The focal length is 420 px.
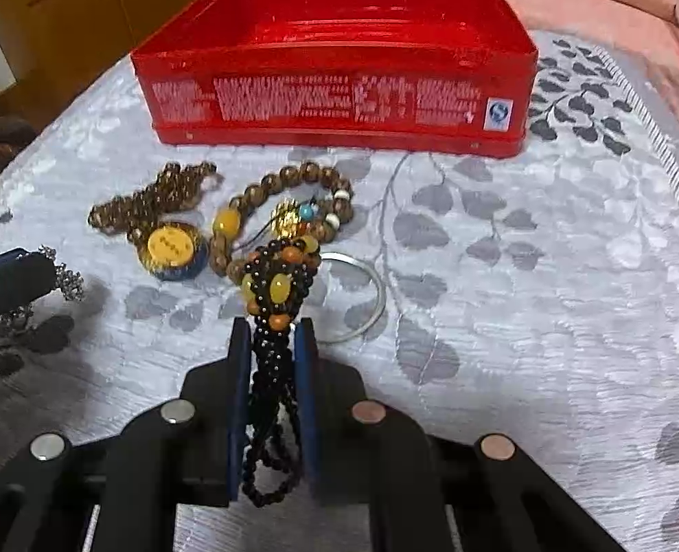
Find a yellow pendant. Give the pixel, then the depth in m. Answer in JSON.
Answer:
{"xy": [171, 247], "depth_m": 0.193}

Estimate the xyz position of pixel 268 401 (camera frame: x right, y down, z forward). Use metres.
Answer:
(-0.018, 0.035, 0.111)

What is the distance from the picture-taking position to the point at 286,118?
23.2cm

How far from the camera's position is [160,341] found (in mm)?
171

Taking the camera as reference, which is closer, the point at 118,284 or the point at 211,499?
the point at 211,499

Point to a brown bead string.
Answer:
(151, 202)

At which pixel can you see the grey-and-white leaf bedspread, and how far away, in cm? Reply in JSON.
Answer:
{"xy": [580, 260], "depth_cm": 18.5}

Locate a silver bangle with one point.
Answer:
(364, 302)

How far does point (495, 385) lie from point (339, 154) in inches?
6.14

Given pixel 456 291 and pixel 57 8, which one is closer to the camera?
pixel 456 291

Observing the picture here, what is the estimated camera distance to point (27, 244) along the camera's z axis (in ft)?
0.682

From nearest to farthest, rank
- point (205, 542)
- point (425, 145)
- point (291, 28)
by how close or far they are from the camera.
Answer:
point (205, 542) → point (425, 145) → point (291, 28)

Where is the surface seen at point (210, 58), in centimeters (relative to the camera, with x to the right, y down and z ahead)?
(-6.9, -12.0, 20.3)

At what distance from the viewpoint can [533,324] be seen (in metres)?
0.168

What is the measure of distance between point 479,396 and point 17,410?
0.198m

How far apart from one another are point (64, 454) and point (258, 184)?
181 millimetres

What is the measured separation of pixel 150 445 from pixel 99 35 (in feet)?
5.596

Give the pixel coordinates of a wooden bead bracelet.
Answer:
(305, 199)

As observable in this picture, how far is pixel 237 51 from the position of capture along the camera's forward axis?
199 mm

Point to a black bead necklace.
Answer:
[274,291]

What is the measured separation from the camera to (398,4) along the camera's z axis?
35.2 cm

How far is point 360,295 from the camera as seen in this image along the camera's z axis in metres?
0.183

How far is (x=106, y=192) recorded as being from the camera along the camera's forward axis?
23.3 cm
